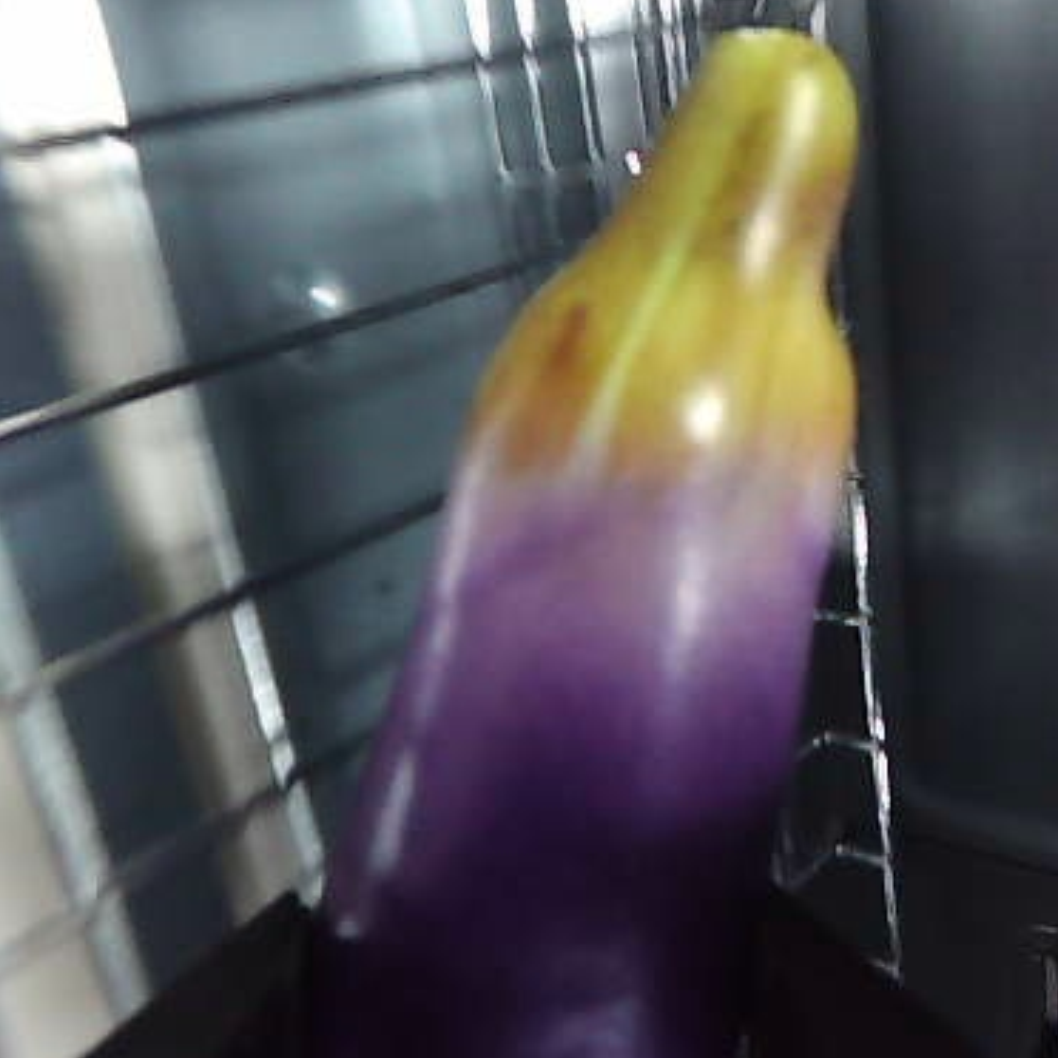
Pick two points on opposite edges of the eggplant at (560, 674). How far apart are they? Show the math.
Physical size ≈ 3.2 cm
Edge pixels: (416, 650), (797, 714)
Apparent size = √((797 − 416)² + (714 − 650)²) = 386 px
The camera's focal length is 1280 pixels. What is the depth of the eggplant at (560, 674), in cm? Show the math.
Distance from the camera = focal length × physical size ÷ apparent size = 1280 × 3.2 ÷ 386 = 10.6 cm
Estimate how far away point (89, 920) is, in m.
0.211
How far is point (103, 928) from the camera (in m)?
0.213
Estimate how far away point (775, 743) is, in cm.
10.5
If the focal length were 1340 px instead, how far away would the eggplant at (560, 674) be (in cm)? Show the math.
Distance from the camera = focal length × physical size ÷ apparent size = 1340 × 3.2 ÷ 386 = 11.1 cm
